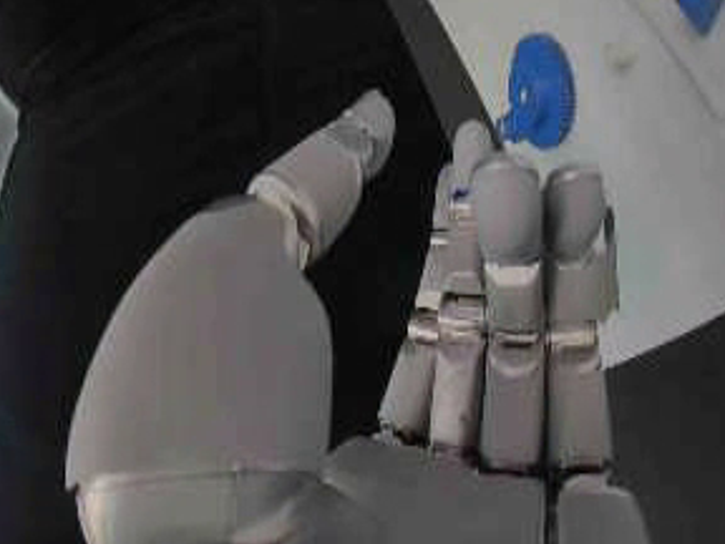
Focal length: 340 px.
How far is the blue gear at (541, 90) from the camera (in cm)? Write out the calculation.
Physical size ≈ 6.0 cm
Opposite edges: (532, 146), (551, 36)
Size in pixels = √((551 − 532)² + (146 − 36)²) = 112 px
Depth = focal length × physical size ÷ size in pixels = 340 × 6.0 ÷ 112 = 18.2 cm
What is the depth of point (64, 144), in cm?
106.8
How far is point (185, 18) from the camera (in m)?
1.189
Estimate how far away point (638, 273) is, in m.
0.150
